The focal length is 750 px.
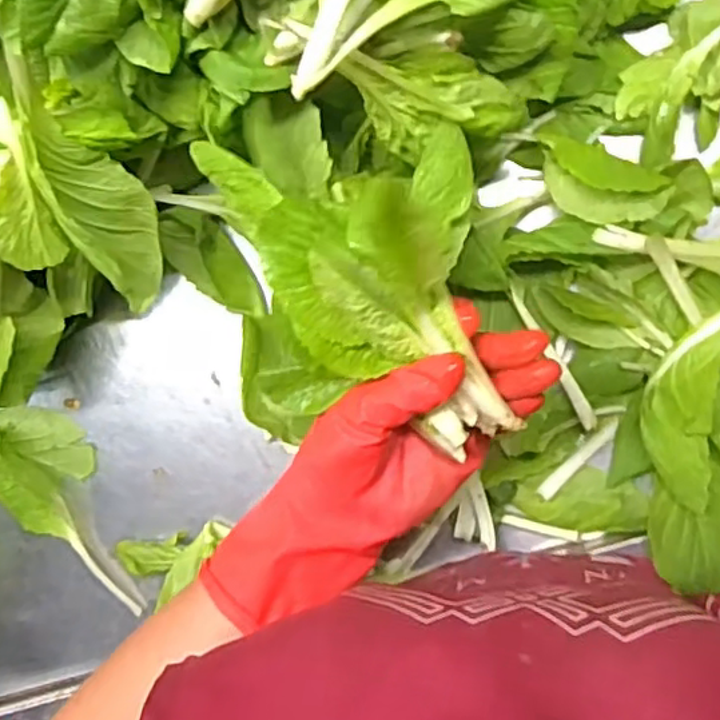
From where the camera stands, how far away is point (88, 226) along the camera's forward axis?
0.41 meters

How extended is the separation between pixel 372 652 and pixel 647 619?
10.2 centimetres

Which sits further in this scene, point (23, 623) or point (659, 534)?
point (23, 623)

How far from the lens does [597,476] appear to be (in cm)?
46.2

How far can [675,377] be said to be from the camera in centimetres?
41.2

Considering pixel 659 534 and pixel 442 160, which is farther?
pixel 659 534

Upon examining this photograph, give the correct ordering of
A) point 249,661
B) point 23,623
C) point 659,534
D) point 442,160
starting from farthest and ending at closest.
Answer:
point 23,623
point 659,534
point 442,160
point 249,661

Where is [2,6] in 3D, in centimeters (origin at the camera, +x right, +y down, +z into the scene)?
(-14.8, -14.8, 30.6)

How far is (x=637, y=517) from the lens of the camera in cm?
44.0

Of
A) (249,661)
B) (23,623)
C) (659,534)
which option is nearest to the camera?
(249,661)

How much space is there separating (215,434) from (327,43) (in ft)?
0.90

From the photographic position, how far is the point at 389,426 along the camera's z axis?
348 mm

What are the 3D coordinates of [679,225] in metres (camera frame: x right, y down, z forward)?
(0.178, -0.076, 0.407)

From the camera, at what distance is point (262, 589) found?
374 mm

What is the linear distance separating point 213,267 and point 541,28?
9.38 inches

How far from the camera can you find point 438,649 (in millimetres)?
276

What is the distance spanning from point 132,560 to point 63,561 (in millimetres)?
58

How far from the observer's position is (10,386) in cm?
47.4

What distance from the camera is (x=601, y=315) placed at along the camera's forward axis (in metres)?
0.43

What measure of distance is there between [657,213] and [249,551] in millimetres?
279

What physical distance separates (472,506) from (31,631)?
0.32 m

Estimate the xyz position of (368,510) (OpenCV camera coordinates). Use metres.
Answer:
(0.005, 0.071, 0.371)

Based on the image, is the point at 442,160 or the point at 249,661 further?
the point at 442,160
